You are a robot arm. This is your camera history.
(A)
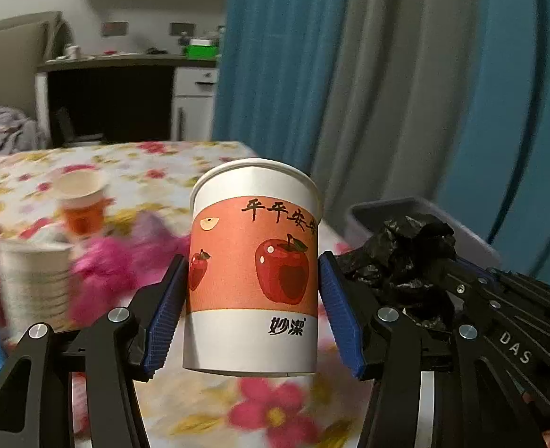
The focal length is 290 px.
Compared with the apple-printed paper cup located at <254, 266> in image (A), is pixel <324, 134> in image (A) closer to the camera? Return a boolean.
false

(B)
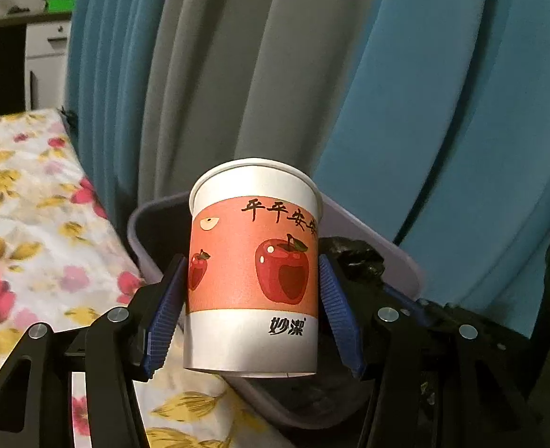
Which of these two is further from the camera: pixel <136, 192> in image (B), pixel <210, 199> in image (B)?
pixel <136, 192> in image (B)

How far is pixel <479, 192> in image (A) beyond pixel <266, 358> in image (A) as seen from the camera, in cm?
around 32.9 cm

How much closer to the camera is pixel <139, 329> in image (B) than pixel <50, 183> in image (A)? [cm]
32.6 cm

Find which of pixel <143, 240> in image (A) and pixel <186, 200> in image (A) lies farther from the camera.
pixel <186, 200> in image (A)

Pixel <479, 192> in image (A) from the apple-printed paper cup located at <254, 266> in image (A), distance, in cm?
around 49.2 cm

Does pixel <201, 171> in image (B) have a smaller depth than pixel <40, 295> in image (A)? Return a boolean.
false

